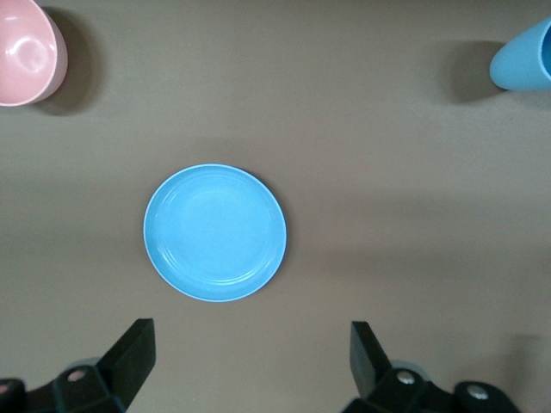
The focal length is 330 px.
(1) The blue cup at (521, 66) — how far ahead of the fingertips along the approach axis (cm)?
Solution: 22.7 cm or so.
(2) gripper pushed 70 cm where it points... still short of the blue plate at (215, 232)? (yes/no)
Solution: No
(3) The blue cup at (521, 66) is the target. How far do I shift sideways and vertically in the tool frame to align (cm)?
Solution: Go 28.6 cm right and 19.3 cm up.
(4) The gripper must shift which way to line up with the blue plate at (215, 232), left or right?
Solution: left
